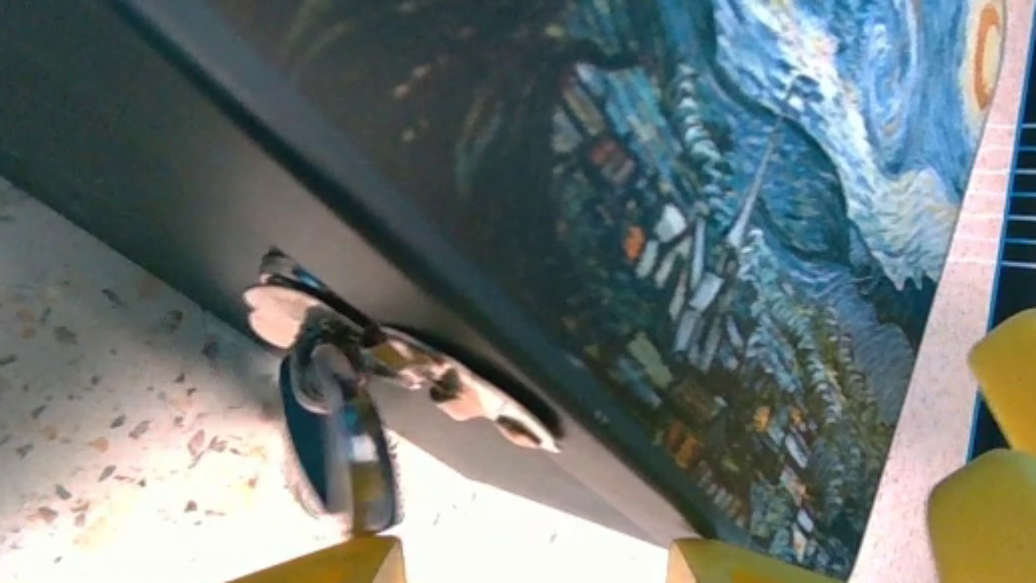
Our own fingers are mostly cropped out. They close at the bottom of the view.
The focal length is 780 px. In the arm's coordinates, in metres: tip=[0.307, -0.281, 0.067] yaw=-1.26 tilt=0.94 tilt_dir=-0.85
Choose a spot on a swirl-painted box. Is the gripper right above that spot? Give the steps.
Swirl-painted box: pixel (726, 113)
Going straight down, the gripper lands at: (275, 469)
Gap right in the picture ≈ 0.006 m
Gap up in the picture ≈ 0.054 m
Picture right, in the arm's axes = (cos(yaw), sin(yaw)) = (cos(-1.26), sin(-1.26)) = (0.306, -0.952)
Picture up, in the arm's axes = (-sin(yaw), cos(yaw)) = (0.952, 0.306)
Move = gap right * picture right + gap up * picture up = 0.006 * (0.306, -0.952) + 0.054 * (0.952, 0.306) = (0.053, 0.011) m
New position = tip + move = (0.307, -0.281) + (0.053, 0.011) = (0.360, -0.270) m
Distance to move = sqrt(0.053^2 + 0.011^2) = 0.054 m
Lined up (within 0.02 m)? 0.054 >= 0.02, so no
